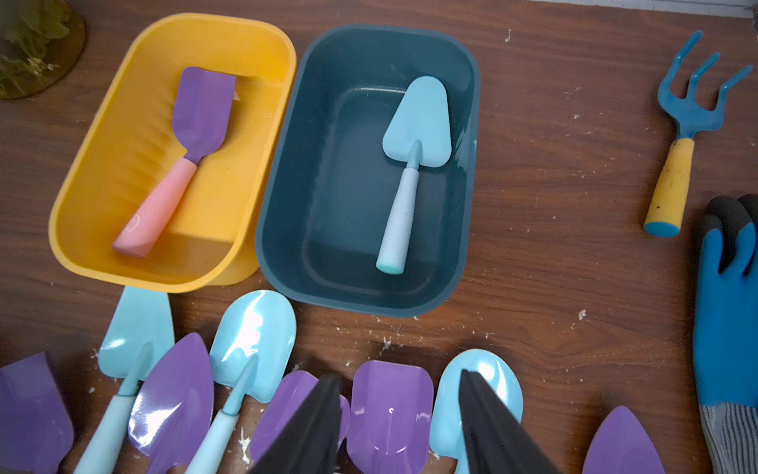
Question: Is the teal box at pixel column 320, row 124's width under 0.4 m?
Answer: Yep

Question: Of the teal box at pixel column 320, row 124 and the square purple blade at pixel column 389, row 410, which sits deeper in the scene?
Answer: The teal box is more distant.

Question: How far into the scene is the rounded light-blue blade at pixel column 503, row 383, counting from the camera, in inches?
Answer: I'd estimate 9.0 in.

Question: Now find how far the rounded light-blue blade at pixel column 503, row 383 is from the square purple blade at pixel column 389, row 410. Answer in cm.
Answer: Approximately 10.0 cm.

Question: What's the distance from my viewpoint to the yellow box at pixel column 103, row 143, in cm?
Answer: It's 24.8 cm away.

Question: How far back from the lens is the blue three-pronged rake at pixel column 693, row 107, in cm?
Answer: The blue three-pronged rake at pixel column 693, row 107 sits about 30.5 cm away.

